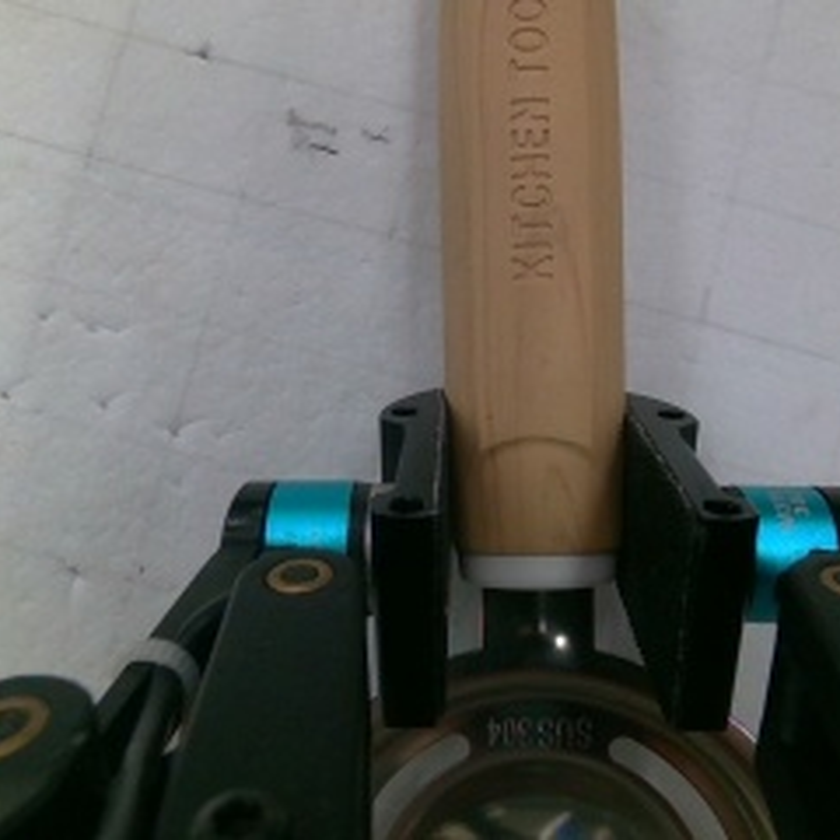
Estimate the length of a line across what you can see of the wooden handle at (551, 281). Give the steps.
Actual size ≈ 2.0 cm
Edges: (446, 281), (621, 281)
Apparent size = 621 − 446 = 175 px
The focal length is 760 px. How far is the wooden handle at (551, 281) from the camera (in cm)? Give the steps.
Distance = focal length × actual size / apparent size = 760 × 2.0 / 175 = 8.7 cm
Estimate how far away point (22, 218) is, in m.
0.113
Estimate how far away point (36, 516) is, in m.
0.110
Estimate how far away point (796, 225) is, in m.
0.115
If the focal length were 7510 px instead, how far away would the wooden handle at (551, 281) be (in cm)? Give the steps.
Distance = focal length × actual size / apparent size = 7510 × 2.0 / 175 = 85.8 cm
